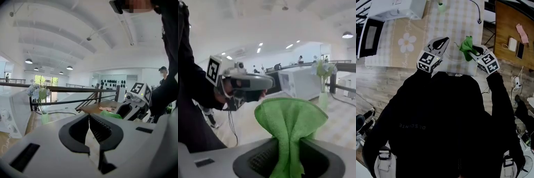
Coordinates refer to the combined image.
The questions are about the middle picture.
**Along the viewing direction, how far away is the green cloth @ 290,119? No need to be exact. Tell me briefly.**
About 98 millimeters.

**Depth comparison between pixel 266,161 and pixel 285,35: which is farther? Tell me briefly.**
That would be pixel 285,35.

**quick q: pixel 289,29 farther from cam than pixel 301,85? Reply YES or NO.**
YES

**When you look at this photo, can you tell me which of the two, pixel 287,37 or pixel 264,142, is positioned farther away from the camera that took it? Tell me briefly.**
It would be pixel 287,37.

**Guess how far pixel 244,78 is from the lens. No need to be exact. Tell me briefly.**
About 186 millimeters.

